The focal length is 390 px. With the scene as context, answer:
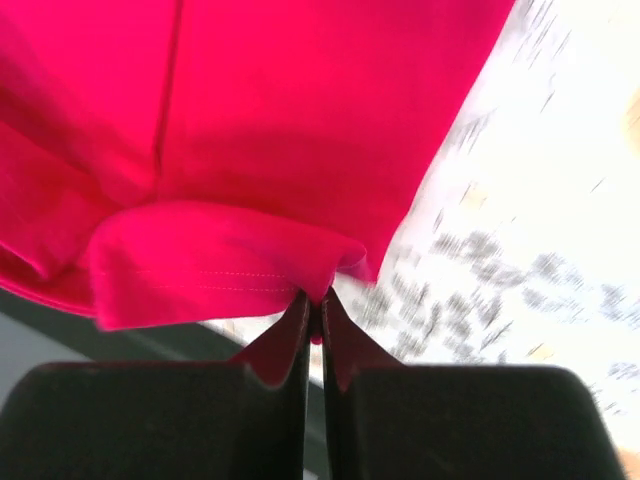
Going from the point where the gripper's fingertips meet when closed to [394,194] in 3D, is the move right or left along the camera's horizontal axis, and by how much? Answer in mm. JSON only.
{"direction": "right", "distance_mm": 34}

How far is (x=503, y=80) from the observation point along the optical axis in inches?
5.59

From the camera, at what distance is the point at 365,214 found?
0.180 meters

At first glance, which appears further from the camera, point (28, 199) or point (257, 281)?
point (28, 199)

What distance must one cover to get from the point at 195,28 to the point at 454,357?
20.9 centimetres

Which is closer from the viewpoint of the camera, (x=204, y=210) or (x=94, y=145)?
(x=204, y=210)

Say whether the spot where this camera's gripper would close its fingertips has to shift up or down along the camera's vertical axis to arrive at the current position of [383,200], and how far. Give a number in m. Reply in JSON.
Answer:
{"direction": "up", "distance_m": 0.039}

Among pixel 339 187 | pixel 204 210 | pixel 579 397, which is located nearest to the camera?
pixel 579 397

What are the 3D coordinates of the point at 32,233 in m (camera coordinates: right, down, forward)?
(-0.130, -0.005, 0.175)

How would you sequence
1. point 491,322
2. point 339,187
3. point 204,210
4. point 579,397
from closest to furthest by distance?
point 579,397
point 204,210
point 339,187
point 491,322

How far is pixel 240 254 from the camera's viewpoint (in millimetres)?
150

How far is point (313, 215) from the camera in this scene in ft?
0.605

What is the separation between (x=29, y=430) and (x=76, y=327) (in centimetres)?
33.5

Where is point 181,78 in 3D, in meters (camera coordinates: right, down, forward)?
(-0.060, -0.071, 0.168)

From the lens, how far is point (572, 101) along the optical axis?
0.140m

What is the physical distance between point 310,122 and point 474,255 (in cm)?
9.7

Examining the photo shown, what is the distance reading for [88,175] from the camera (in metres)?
0.195

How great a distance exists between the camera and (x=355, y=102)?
15.7cm

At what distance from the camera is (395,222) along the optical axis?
181mm

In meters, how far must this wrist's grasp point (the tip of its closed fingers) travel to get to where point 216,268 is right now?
0.041

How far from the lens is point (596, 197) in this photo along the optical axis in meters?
0.156

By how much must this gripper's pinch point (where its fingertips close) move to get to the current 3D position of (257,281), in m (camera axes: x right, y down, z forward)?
(-0.023, -0.005, 0.004)

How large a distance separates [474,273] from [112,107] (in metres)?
0.190

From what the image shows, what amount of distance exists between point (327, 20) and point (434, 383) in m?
0.145

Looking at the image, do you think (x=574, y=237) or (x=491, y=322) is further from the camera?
(x=491, y=322)

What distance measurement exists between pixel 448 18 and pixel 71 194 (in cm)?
18.1

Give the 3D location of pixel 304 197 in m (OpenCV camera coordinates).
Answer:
(-0.007, -0.022, 0.182)
